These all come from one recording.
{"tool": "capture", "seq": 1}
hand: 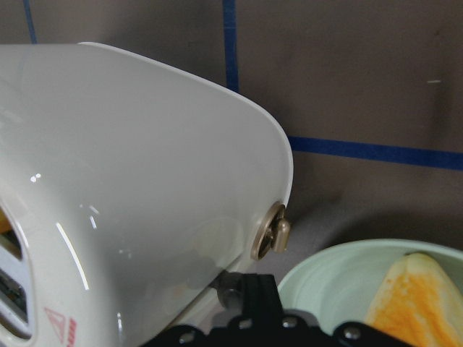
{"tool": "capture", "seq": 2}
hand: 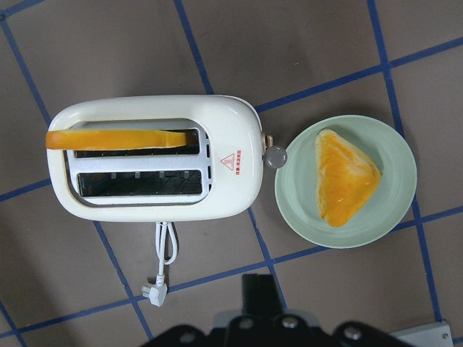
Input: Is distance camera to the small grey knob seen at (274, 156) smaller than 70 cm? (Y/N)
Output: Y
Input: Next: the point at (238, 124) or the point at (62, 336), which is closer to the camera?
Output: the point at (238, 124)
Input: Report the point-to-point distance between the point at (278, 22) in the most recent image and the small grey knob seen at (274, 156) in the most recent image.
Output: roughly 21.1 cm
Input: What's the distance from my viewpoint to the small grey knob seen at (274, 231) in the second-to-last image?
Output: roughly 18.2 cm
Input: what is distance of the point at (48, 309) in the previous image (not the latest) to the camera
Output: roughly 12.0 cm
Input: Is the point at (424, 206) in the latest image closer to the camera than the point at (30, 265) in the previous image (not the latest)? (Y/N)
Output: N
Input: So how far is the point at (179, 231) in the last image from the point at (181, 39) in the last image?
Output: roughly 28.9 cm
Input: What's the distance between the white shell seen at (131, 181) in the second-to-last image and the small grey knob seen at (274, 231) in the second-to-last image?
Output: roughly 8.7 cm
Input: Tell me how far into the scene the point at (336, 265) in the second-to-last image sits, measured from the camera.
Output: roughly 23.2 cm
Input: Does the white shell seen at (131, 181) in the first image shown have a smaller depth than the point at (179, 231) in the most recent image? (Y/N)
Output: Y
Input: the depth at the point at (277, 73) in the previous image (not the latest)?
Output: roughly 22.2 cm
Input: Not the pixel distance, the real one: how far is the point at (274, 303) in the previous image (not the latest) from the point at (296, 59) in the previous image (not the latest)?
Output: roughly 15.0 cm
